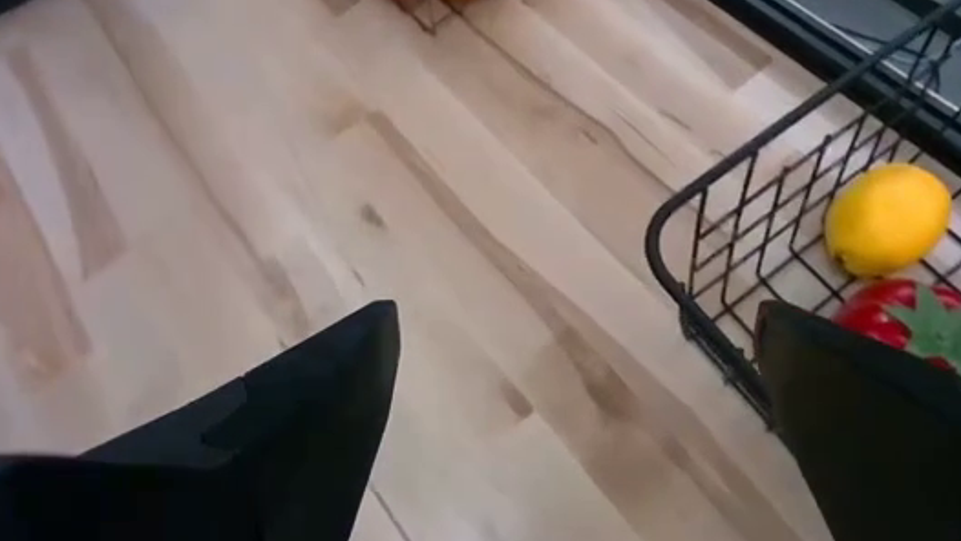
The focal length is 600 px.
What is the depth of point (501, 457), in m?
0.297
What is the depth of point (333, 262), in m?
0.354
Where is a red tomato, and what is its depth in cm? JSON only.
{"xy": [960, 355], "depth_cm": 23.4}
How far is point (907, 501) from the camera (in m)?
0.071
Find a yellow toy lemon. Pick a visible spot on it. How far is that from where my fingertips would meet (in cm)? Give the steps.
Where the fingertips would meet: pixel (593, 333), depth: about 10.9 cm
Yellow toy lemon: pixel (887, 225), depth: about 28.5 cm
Forward = object depth - fingertip depth = 28.5 - 10.9 = 17.6 cm
Right of the fingertips: about 15.9 cm
Down from the fingertips: about -2.2 cm
Straight-line distance = sqrt(forward^2 + right^2 + down^2) = sqrt(17.6^2 + 15.9^2 + (-2.2)^2) = 23.8 cm
